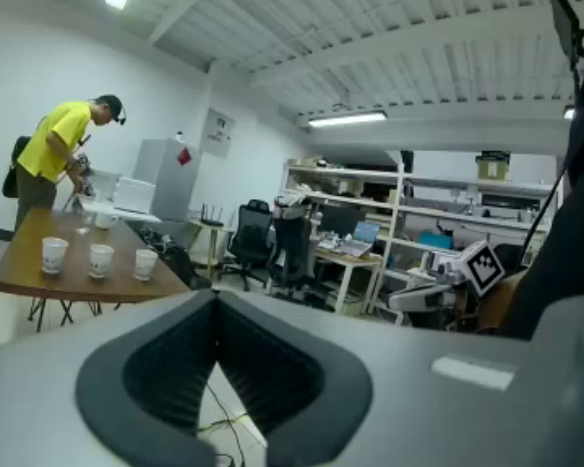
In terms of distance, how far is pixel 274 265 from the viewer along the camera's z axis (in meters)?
2.621

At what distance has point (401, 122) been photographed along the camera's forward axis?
359.8 cm

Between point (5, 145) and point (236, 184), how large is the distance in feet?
9.632

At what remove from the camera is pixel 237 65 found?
2.828 m

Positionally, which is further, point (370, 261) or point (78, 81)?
point (370, 261)

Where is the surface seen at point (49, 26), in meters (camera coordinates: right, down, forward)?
(-2.399, -2.064, 1.067)

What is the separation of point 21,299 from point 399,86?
4495 mm

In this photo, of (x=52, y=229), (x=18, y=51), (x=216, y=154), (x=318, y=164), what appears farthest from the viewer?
(x=318, y=164)

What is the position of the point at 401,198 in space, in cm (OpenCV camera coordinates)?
(151.6, -42.3, 342.7)

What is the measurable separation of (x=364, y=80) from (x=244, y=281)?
305.1 centimetres

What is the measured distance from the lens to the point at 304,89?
131.94 inches

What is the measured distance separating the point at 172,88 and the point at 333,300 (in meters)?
3.309

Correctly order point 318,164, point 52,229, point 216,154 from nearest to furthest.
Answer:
point 52,229 → point 216,154 → point 318,164

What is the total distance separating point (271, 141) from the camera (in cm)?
385.9

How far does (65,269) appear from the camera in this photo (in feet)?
1.777

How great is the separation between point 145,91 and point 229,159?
4.831ft

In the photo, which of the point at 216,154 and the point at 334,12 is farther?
the point at 216,154

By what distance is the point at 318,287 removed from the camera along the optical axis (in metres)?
3.145

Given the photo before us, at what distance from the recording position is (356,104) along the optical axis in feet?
11.814

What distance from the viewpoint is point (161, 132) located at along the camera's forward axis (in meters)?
2.450

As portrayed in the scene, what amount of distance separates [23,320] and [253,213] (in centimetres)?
286.0

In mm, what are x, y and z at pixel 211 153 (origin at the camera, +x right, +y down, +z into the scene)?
(-1015, -1029, 2923)

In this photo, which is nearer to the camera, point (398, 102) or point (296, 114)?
point (398, 102)
